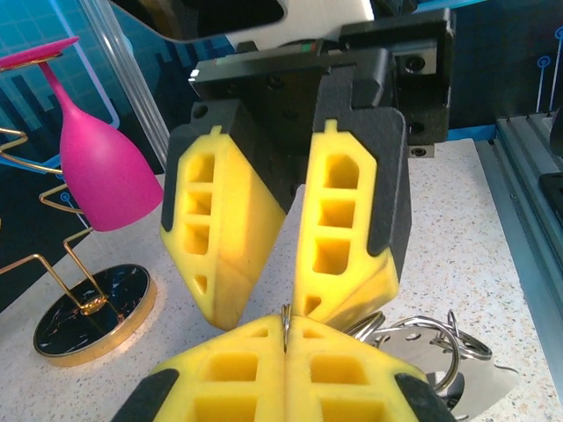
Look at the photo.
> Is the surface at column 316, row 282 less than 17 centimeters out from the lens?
Yes.
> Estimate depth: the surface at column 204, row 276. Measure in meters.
~0.110 meters.
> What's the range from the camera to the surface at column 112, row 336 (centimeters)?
~39.6 centimeters.
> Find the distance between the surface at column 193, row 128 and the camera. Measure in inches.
~4.7 inches.
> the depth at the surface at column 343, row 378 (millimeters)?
~74 millimeters.
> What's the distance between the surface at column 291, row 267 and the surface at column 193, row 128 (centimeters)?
~33.2 centimeters.
